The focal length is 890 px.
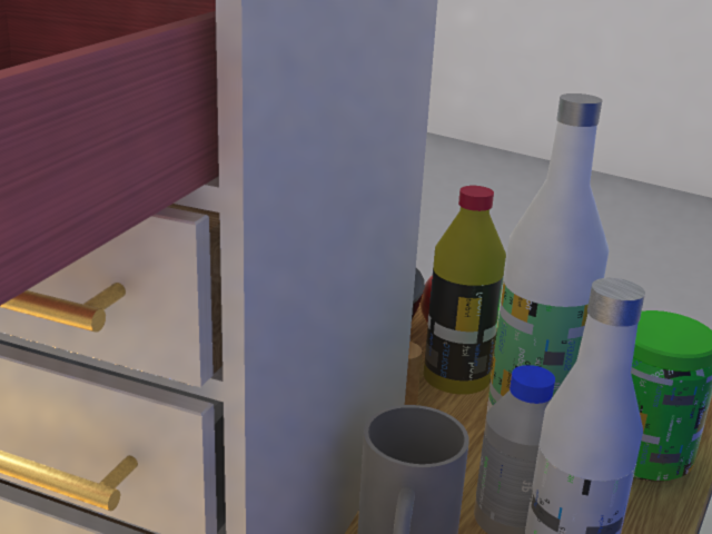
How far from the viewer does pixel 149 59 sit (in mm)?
341

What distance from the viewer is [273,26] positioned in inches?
15.37

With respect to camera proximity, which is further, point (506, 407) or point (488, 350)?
point (488, 350)

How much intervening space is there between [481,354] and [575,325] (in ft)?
0.488

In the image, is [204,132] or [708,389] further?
[708,389]

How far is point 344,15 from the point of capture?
0.465 metres

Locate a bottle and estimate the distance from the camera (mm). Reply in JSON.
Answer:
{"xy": [512, 452], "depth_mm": 632}

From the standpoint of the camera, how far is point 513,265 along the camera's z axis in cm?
69.7

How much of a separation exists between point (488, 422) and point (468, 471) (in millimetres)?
106

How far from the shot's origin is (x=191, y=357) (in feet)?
1.401

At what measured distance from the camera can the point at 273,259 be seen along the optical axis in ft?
1.443

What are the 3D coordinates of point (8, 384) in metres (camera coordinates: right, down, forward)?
(-0.192, 0.065, 0.485)

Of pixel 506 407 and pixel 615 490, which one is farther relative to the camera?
pixel 506 407

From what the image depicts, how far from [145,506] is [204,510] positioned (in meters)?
0.039

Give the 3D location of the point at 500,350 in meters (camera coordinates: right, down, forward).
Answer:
(0.117, 0.069, 0.733)

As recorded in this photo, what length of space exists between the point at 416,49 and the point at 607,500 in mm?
313

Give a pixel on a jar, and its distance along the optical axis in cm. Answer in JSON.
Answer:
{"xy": [672, 391], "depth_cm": 69.6}

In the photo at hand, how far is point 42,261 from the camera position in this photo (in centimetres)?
30.4

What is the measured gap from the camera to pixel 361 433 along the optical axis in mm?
650
